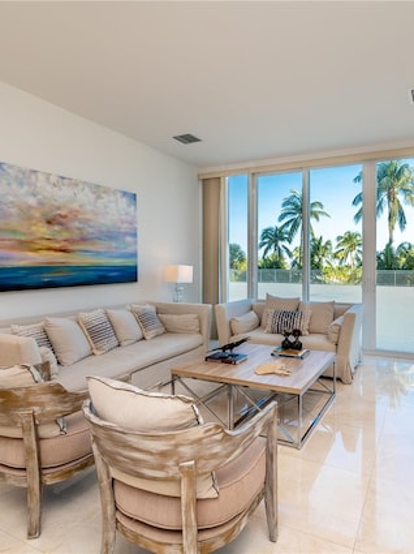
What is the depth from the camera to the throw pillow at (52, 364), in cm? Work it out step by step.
Edges: (40, 346), (55, 378)
True span across the view: about 28.5 cm
Span in the image = sqrt((55 - 40)^2 + (378 - 346)^2) = 35 px
Focal length: about 360 px
Distance from the camera = focal length * true span / span in the image = 360 * 28.5 / 35 = 293.1 cm
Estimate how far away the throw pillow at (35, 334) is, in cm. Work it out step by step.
Edges: (11, 325), (52, 347)
True span across the view: about 40.7 cm
Span in the image = sqrt((52 - 11)^2 + (347 - 325)^2) = 47 px
Distance from the camera = focal length * true span / span in the image = 360 * 40.7 / 47 = 311.7 cm
